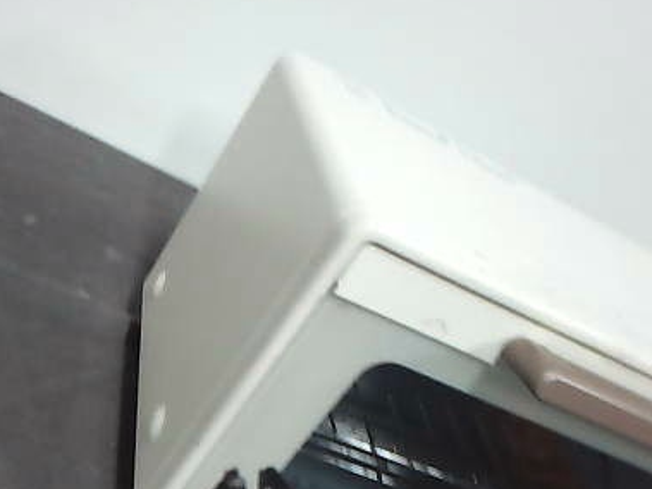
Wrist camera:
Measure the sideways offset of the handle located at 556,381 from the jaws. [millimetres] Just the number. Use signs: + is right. +107
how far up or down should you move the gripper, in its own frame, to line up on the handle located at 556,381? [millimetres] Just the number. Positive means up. -50
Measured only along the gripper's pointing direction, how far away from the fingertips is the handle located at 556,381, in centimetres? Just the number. 13.5
